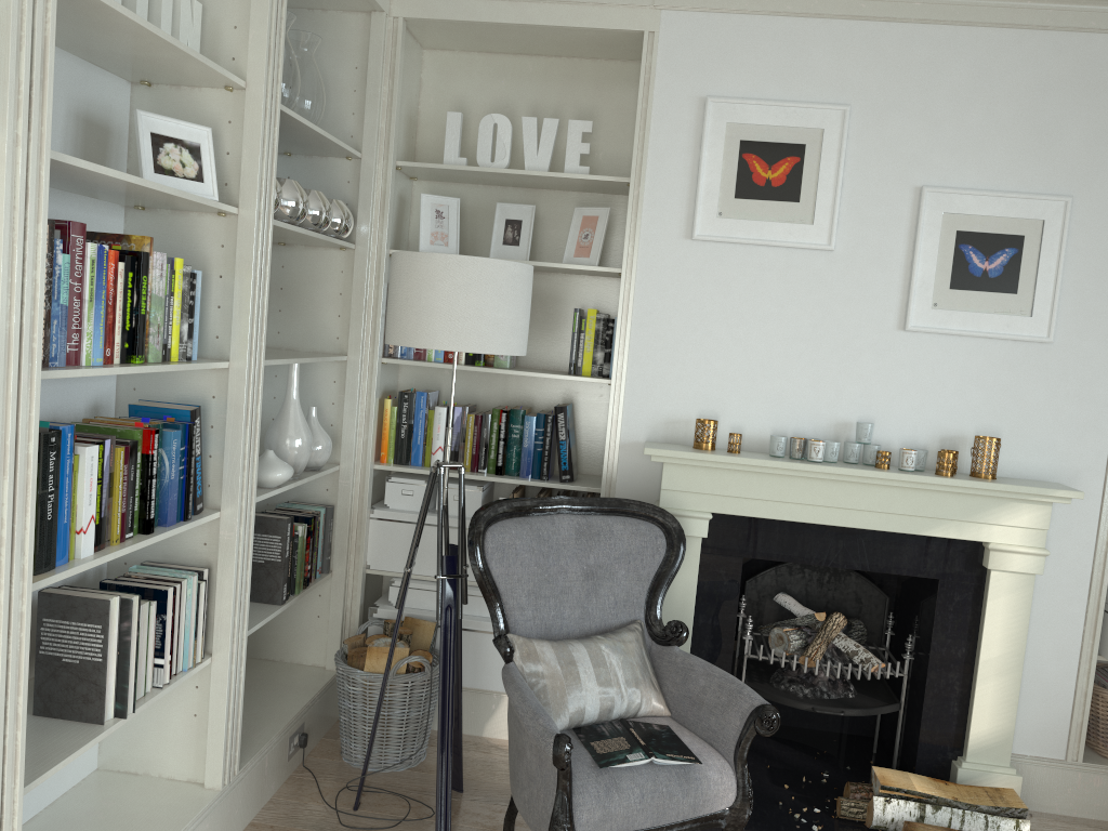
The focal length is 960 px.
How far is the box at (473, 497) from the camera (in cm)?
380.6
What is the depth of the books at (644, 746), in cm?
268.5
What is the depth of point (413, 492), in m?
3.764
